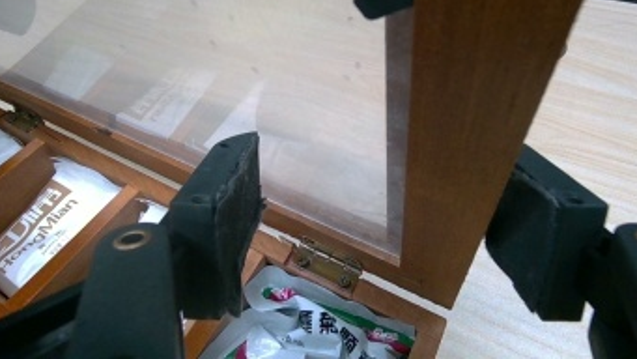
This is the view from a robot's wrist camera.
The length of the shiny hinge at <340, 270> is what?
2.5 cm
Depth estimate for the shiny hinge at <340, 270>, please.
13.5 cm
